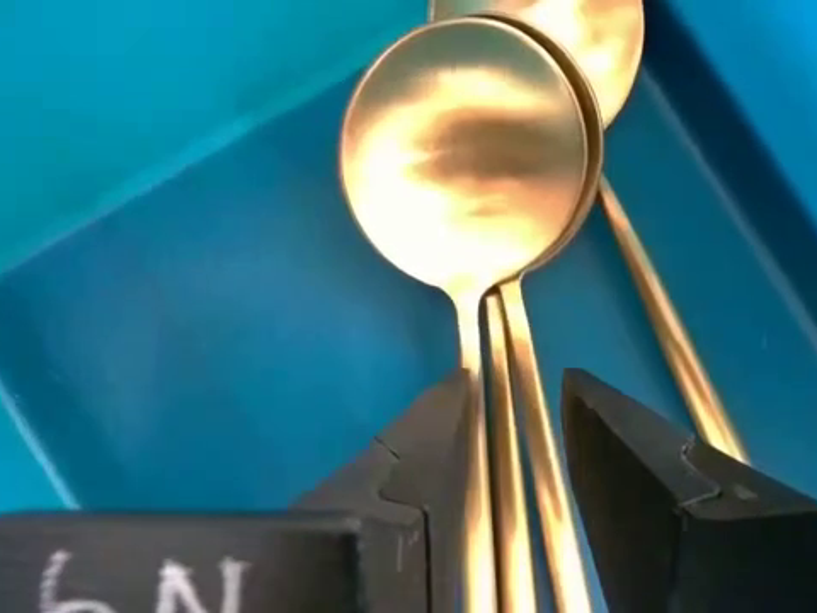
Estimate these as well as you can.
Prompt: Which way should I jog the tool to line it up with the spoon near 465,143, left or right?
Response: From what I can see, left.

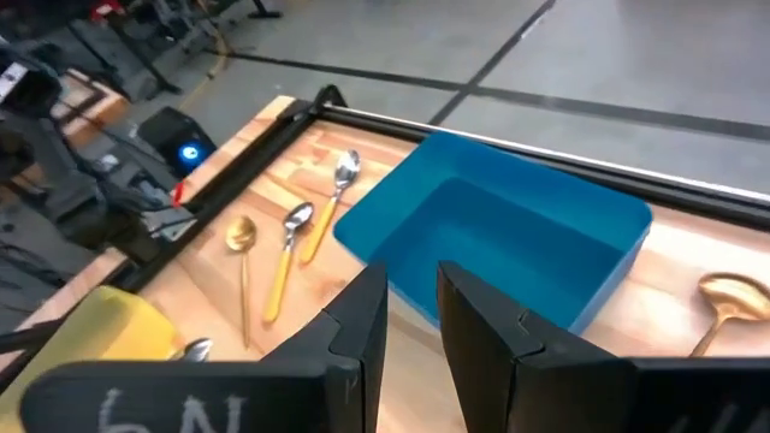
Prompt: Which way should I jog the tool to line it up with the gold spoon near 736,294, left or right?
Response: From what I can see, right.

